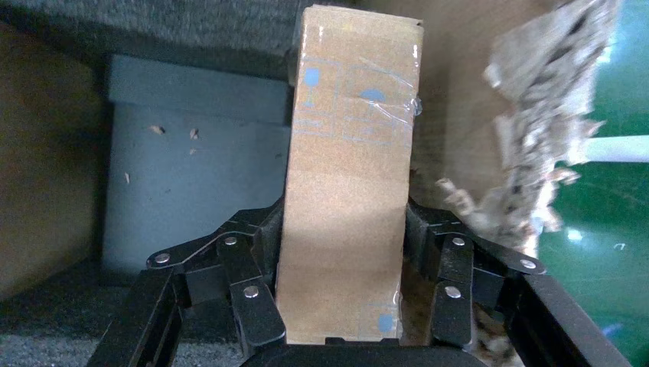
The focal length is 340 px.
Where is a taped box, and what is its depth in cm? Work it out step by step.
Location: (339, 271)
Edges: (287, 173), (408, 182)
Span in pixels = √((408 − 287)² + (182 − 173)²) = 121 px
Actual span ≈ 5.1 cm
Distance = focal length × actual span / span in pixels = 340 × 5.1 / 121 = 14.3 cm
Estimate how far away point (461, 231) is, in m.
0.12
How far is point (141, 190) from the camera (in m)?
0.34
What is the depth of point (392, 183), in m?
0.14
